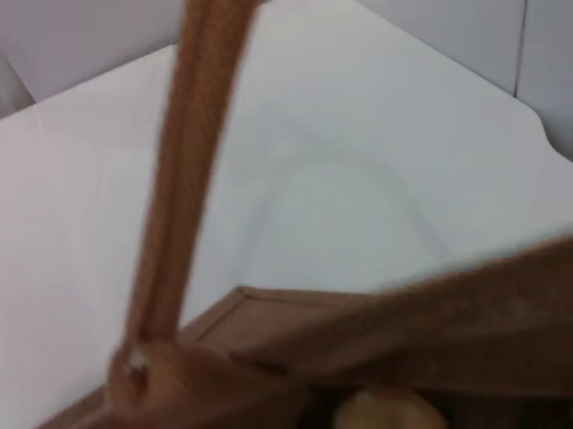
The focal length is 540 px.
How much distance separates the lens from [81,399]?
14.22 inches

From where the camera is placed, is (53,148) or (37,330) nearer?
(37,330)

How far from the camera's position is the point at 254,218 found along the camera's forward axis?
44.6cm

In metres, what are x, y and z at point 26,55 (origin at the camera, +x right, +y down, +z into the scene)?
(-0.327, -0.197, 0.674)

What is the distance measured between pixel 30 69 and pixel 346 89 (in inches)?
16.15

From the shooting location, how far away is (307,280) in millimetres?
392

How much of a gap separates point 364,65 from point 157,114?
0.740 feet

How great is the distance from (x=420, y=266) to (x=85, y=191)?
322 millimetres

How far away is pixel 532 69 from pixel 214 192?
28.6 cm

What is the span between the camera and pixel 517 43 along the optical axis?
0.45 metres

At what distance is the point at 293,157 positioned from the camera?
1.602 feet

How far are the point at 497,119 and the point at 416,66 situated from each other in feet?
0.37

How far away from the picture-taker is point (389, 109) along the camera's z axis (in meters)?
0.51

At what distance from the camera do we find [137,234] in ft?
1.51

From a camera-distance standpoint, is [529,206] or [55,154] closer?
[529,206]

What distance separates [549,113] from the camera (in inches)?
18.06

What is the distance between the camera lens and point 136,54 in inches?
28.30

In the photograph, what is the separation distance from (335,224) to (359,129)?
116mm

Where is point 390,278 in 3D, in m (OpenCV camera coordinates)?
(0.068, 0.044, 0.378)

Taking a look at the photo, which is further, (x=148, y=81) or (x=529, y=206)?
(x=148, y=81)

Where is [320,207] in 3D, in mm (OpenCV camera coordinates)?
(22, -7, 440)
